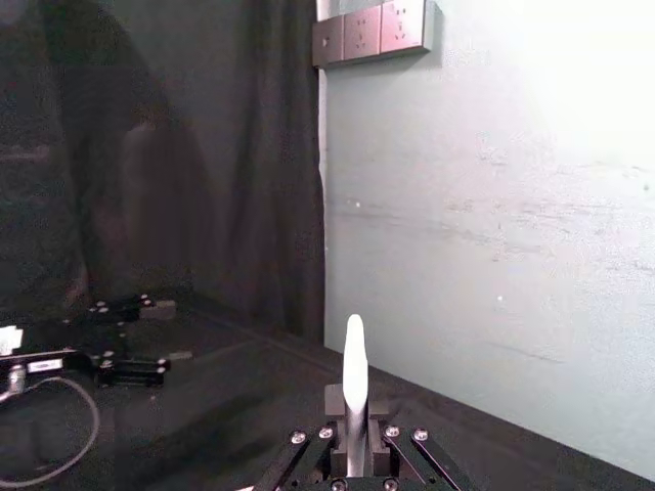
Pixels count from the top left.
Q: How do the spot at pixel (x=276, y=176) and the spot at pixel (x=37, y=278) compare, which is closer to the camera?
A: Should be the spot at pixel (x=37, y=278).
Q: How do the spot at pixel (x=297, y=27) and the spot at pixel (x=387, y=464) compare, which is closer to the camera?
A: Should be the spot at pixel (x=387, y=464).
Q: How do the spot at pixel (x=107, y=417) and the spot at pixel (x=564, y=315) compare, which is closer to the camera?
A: Should be the spot at pixel (x=107, y=417).
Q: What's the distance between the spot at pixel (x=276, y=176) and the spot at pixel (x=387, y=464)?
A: Close to 81.1 centimeters.
